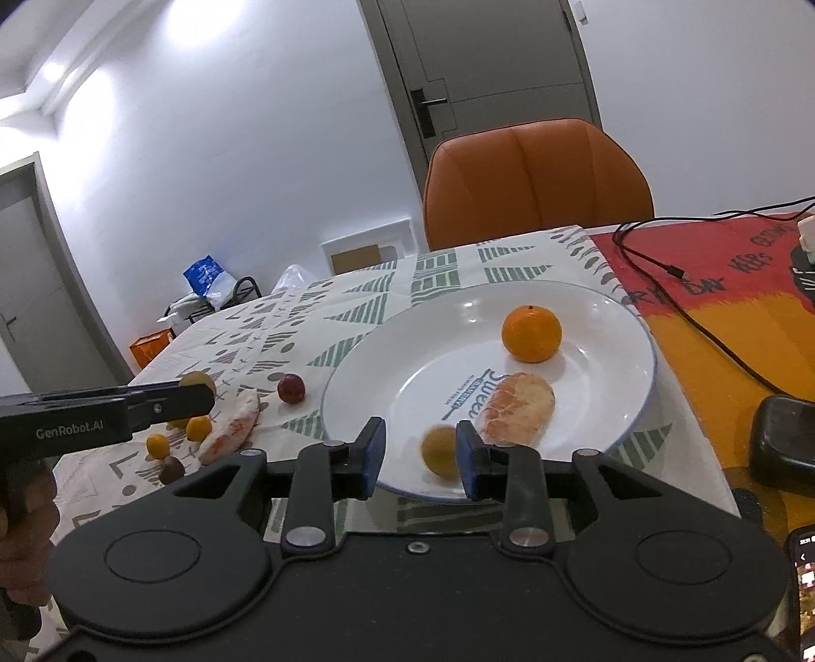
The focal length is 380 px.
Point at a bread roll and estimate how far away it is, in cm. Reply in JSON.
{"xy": [517, 408], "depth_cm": 20.3}
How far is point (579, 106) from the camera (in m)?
1.336
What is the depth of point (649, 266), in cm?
34.7
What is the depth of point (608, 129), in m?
1.308
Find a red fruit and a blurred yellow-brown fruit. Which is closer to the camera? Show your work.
Red fruit: at (292, 388), depth ≈ 30.3 cm
Blurred yellow-brown fruit: at (441, 452), depth ≈ 16.0 cm
Compare the depths: 16.0 < 30.3
Closer to the camera: blurred yellow-brown fruit
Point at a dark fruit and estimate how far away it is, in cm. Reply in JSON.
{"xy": [171, 469], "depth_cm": 24.1}
